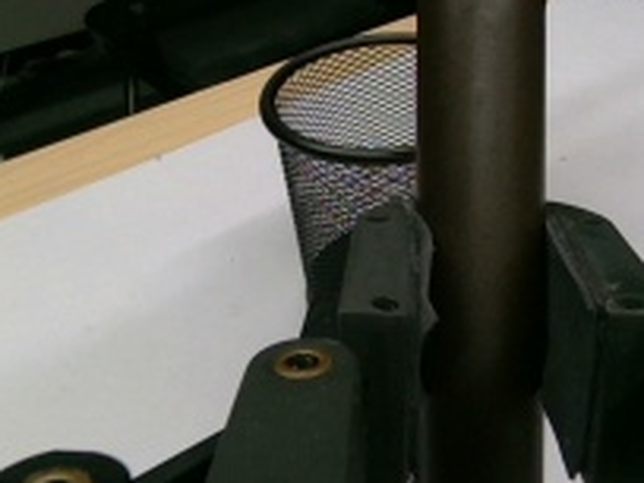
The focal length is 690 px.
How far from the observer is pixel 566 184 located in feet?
1.148

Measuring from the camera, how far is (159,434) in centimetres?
26.6

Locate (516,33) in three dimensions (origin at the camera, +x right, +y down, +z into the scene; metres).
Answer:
(0.024, -0.026, 0.084)

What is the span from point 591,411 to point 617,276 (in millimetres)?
16

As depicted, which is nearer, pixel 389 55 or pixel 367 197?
pixel 367 197

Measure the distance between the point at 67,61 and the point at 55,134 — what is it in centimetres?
41.6

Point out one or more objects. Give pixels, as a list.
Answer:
- cup (345,146)

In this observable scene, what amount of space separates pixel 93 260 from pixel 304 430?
308 millimetres

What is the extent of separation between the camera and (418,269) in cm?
8.1

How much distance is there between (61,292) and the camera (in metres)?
0.337

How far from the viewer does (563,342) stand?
0.082 metres

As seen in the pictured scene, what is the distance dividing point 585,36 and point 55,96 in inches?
68.16

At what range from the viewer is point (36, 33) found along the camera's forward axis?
159.0 centimetres

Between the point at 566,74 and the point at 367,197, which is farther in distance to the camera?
the point at 566,74

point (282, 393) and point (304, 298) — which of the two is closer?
point (282, 393)

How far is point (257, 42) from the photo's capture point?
3.505 feet

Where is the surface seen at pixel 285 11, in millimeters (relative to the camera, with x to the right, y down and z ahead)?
(-53, -375, 1151)

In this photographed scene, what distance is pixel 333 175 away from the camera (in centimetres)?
22.6
